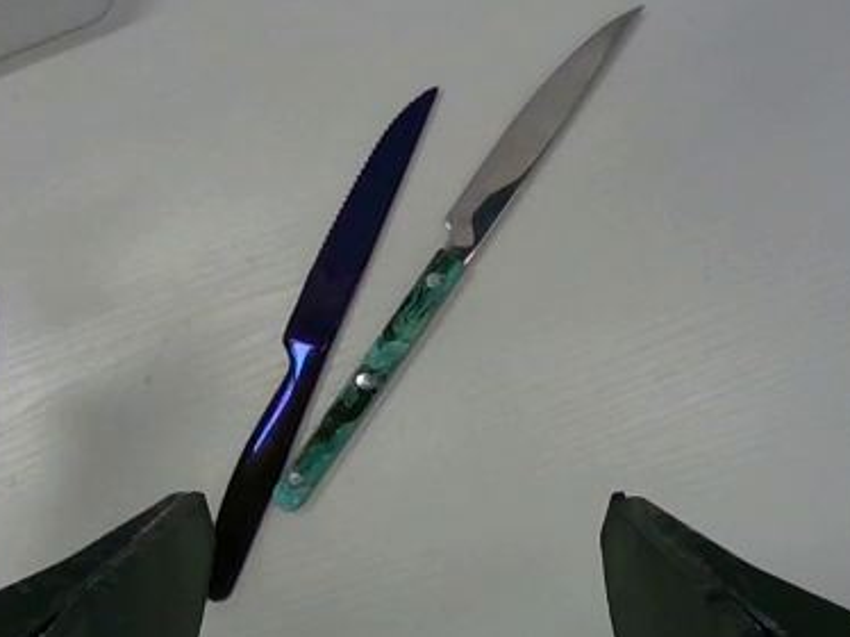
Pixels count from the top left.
Q: If a tool sweeps the blue knife located at (335, 274) rightward in the camera image, does the blue knife located at (335, 274) get closer to the teal-handled knife located at (553, 103)?
A: yes
Q: To shrink the gap between the teal-handled knife located at (553, 103) and the blue knife located at (335, 274), which way in the picture should the teal-handled knife located at (553, 103) be slid, left or right?
A: left
Q: Scrolling through this picture from its lower end, which of the blue knife located at (335, 274) or the teal-handled knife located at (553, 103) do you come across first?
A: the blue knife
